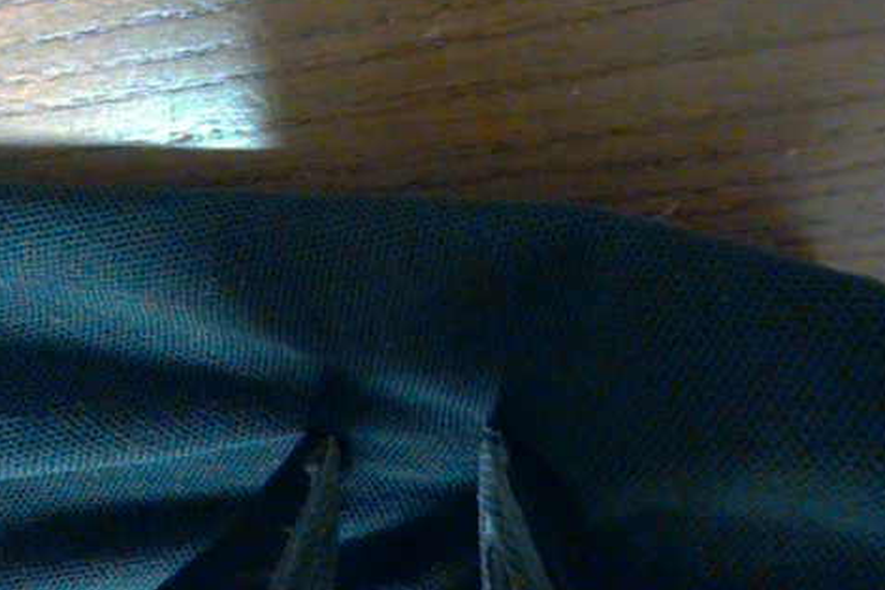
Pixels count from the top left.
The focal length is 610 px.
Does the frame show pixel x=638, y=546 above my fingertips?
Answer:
No.
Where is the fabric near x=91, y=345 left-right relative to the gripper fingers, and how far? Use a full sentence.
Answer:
The lateral offset of the fabric near x=91, y=345 from the gripper fingertips is 4.5 centimetres left.
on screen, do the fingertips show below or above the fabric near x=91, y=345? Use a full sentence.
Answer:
The fingertips appear below the fabric near x=91, y=345 in the picture.
